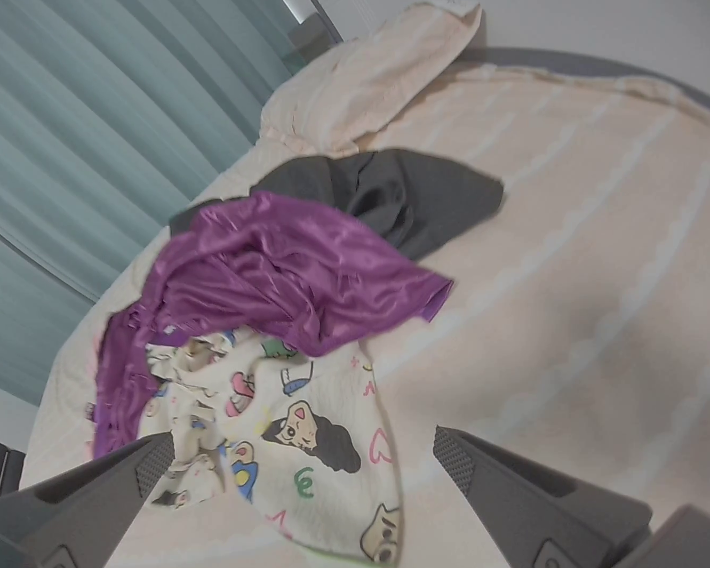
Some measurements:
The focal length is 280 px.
Operator: how far away is the spot at <150, 120> from the camera in this shot
[metres] Just the number.
Robot: 0.890
Operator: What distance is the spot at <175, 186> from the camera at in metres? Just the number.
Robot: 1.100
Operator: Please verify whether the lens is less than 0.4 m from the spot at <538, 219>.
Robot: yes
Operator: the spot at <368, 100> further than 0.2 m from cam
Robot: yes
Operator: At what distance from the camera does the spot at <215, 385> appear in metres? Just the number.
Robot: 0.188
Operator: Quick one: depth of the spot at <509, 162> in metres? Just the number.
Robot: 0.285
Operator: Is the spot at <78, 263> out past 0.8 m from the camera?
Robot: yes
Operator: Please estimate how far the spot at <538, 219> lies from the spot at <215, 385>. [metres] Just the number.
Robot: 0.310
